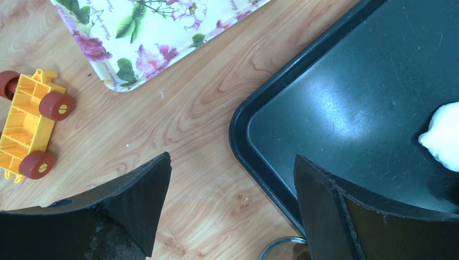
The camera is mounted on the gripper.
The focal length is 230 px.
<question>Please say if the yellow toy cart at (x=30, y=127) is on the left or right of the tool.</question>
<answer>Looks like left.</answer>
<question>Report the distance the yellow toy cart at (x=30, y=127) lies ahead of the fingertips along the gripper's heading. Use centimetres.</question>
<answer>Still 7.2 cm.</answer>
